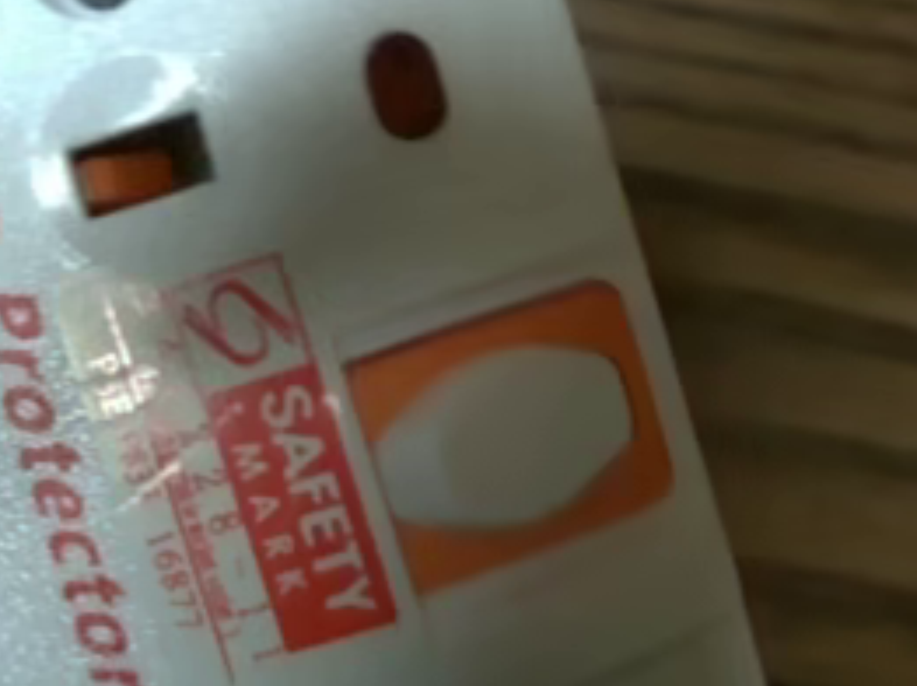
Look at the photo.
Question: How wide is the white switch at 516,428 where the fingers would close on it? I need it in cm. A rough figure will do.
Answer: Somewhere near 1 cm.

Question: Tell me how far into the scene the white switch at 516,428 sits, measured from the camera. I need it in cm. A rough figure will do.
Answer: Around 7 cm.

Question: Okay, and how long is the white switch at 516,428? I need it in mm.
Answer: around 17 mm

